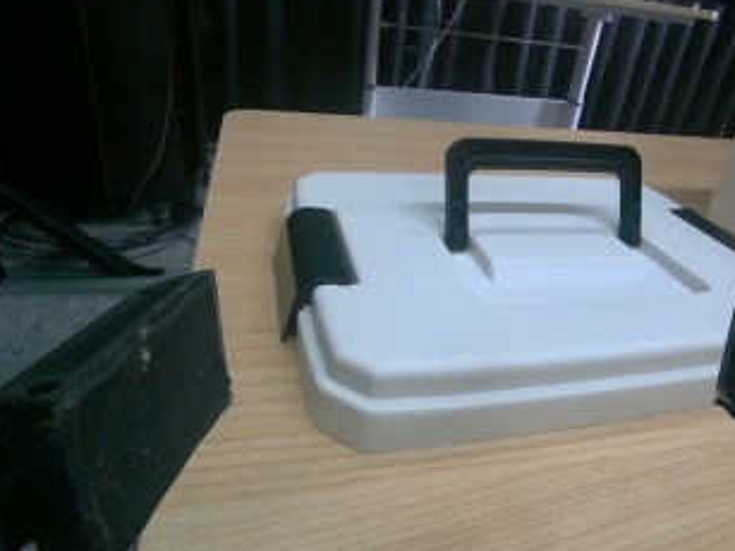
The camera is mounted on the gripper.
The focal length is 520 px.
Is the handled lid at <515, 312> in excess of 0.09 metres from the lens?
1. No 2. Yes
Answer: 2. Yes
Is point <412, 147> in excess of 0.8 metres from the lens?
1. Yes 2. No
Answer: 2. No
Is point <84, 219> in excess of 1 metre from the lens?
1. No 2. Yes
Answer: 2. Yes
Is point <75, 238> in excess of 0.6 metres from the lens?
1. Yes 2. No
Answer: 1. Yes
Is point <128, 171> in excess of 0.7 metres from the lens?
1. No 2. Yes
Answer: 2. Yes
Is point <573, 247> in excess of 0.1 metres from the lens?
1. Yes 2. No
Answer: 1. Yes
